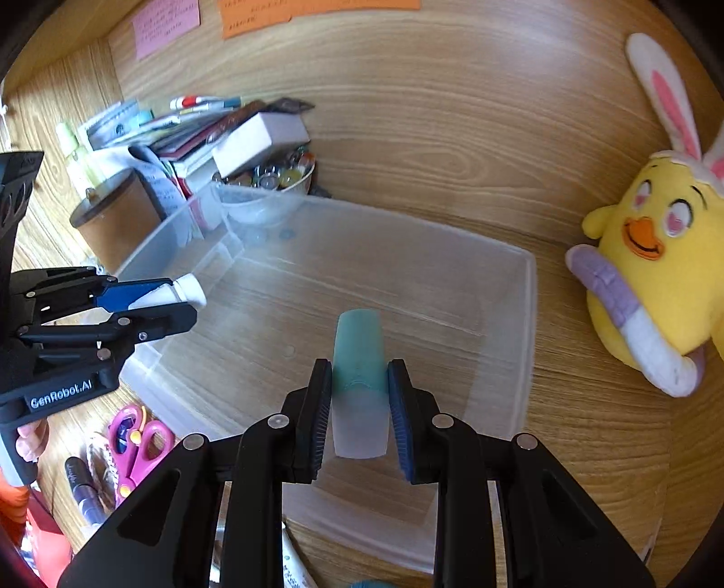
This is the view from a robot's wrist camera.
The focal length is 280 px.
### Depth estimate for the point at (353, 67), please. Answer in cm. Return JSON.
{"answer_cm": 18.8}

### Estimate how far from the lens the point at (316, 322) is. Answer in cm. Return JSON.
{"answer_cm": 20.6}

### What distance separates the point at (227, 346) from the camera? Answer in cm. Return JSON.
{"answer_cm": 19.7}

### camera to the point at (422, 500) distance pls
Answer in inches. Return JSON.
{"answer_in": 5.0}

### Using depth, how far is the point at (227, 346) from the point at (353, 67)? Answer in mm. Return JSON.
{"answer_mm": 266}

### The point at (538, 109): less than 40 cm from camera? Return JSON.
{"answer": true}

